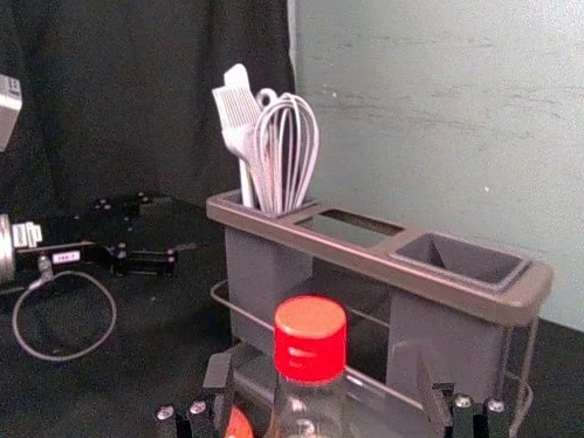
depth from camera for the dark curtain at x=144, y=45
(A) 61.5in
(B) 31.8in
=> (B)
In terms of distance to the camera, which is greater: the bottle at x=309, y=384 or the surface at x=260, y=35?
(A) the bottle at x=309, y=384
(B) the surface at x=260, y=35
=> (B)
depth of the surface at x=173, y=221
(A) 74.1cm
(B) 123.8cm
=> (A)
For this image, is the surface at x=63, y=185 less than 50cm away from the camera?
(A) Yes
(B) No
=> (B)
